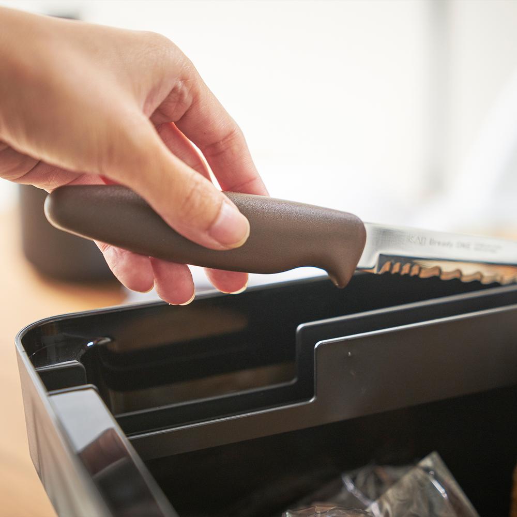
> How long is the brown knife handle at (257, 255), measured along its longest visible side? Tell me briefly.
0.122m.
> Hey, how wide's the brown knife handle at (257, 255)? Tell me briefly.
0.028m
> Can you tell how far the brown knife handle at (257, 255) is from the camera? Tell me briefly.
Somewhere near 0.327m.
